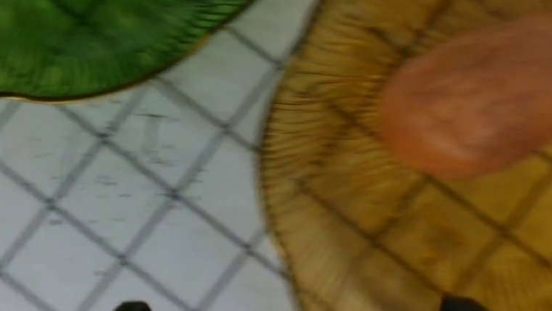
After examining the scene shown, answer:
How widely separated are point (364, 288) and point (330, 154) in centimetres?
6.7

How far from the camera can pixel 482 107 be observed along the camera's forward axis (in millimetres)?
270

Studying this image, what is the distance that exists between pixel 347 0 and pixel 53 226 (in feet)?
0.59

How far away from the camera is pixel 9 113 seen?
328mm

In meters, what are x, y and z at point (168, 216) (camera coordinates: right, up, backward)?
(-0.053, -0.030, -0.324)

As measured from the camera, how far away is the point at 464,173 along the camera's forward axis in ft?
0.98

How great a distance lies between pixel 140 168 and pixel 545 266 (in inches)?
8.03

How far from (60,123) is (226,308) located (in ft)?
0.40

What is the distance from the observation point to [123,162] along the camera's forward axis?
32.6 centimetres

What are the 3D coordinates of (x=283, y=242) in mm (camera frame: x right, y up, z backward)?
(4, -43, -319)

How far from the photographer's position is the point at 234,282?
0.32 m

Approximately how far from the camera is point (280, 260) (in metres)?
0.32

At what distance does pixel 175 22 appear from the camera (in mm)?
316

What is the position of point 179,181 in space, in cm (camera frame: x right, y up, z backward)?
(-4.8, -1.3, -32.5)

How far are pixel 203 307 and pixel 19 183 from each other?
110 mm

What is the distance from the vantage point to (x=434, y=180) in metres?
0.32

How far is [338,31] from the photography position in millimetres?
316

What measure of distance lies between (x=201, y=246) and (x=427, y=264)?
4.39 inches
